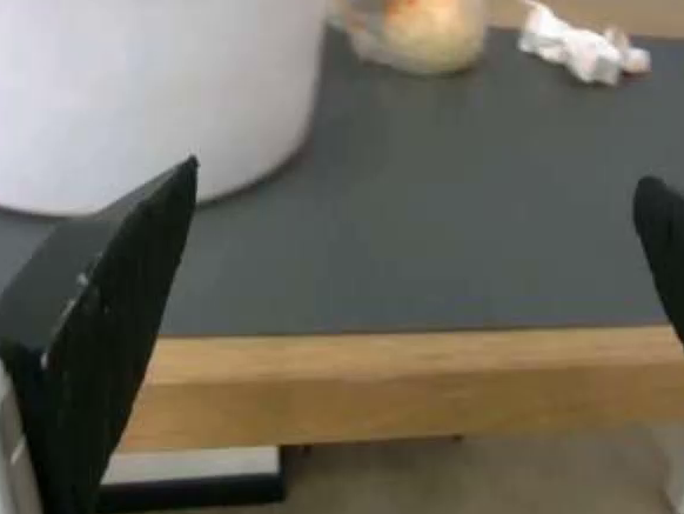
What's the depth to point (638, 79)?
45.3 centimetres
Is point (433, 162) less than 21 centimetres out from the lens?
No
Distance to point (670, 285) exceeds distance to point (72, 496) by how much?
3.0 centimetres
From the camera, how far is point (14, 107)?
20.5 centimetres
